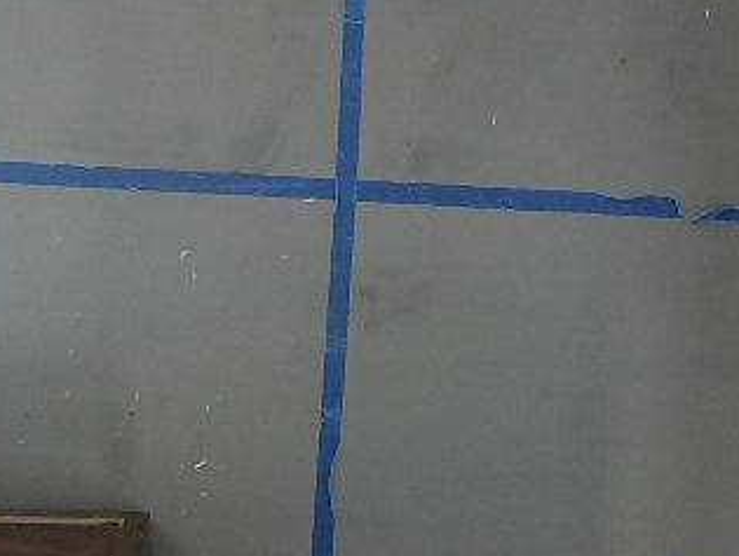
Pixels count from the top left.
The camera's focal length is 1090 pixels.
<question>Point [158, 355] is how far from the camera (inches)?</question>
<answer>Maybe 19.6 in.</answer>
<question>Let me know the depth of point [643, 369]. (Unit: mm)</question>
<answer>It's about 527 mm away.</answer>
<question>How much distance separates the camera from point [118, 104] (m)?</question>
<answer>About 0.484 m.</answer>
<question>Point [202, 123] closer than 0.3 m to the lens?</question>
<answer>Nope.</answer>
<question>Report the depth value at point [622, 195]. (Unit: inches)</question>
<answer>Depth: 20.4 in.</answer>
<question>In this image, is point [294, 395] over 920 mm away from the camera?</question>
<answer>Nope.</answer>
